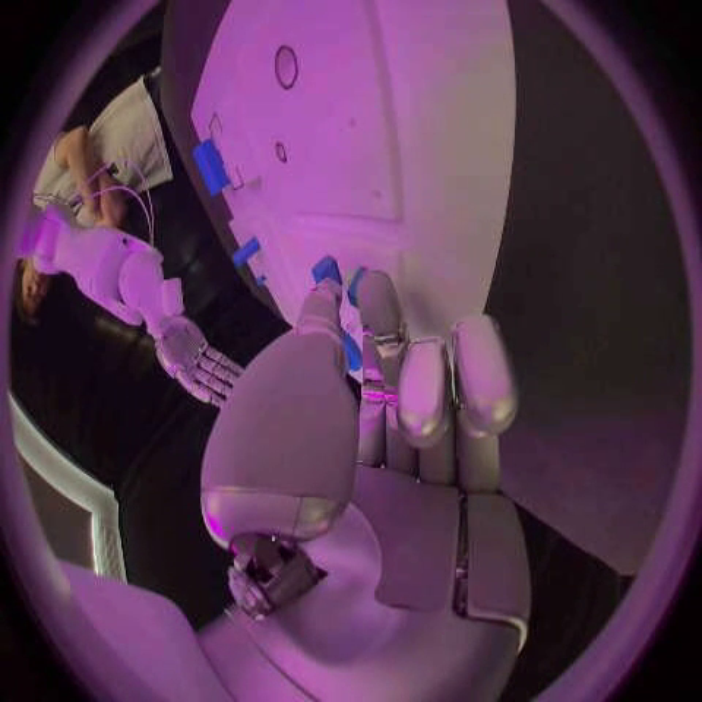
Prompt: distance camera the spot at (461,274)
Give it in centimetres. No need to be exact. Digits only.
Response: 9

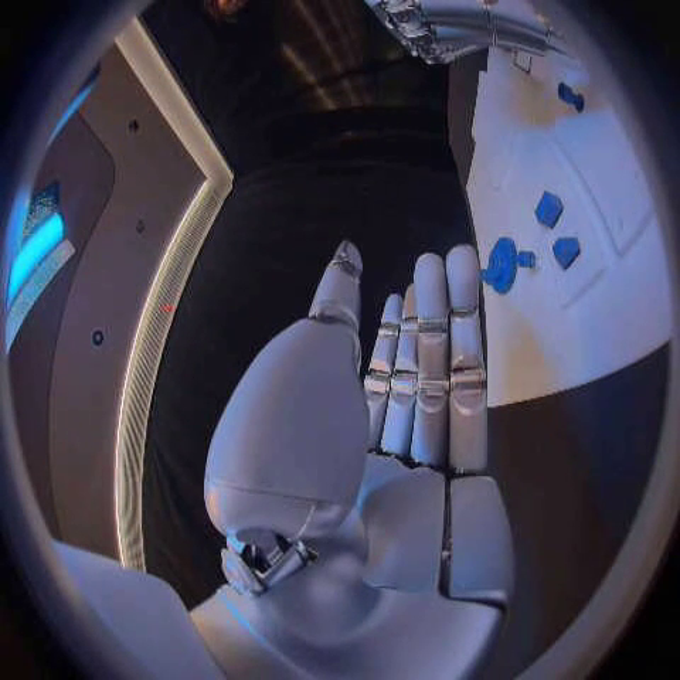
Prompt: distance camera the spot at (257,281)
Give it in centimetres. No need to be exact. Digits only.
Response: 89

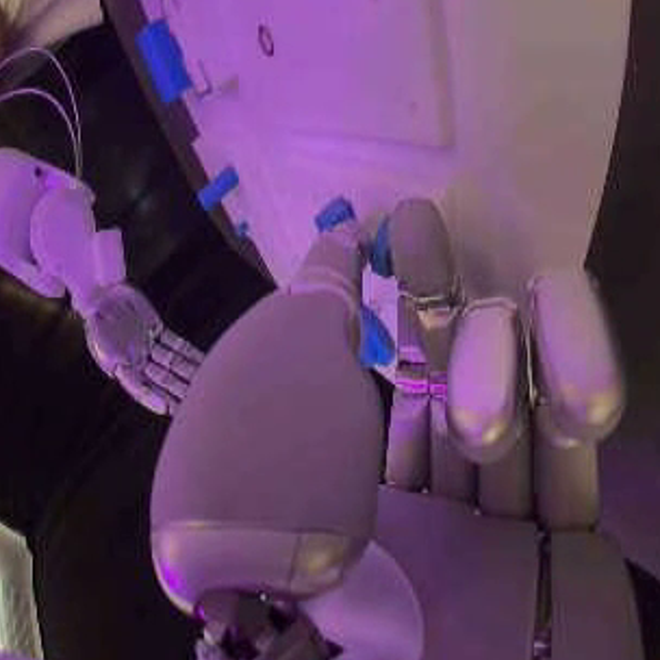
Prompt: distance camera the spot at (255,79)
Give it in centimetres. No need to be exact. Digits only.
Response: 14

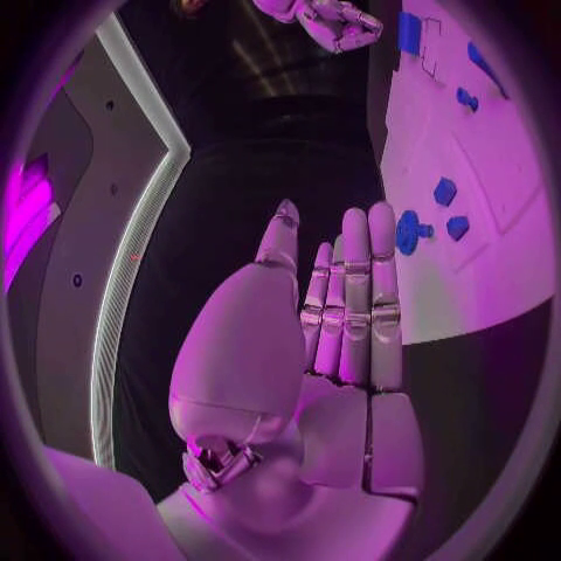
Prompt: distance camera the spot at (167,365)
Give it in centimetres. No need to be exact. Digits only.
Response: 76

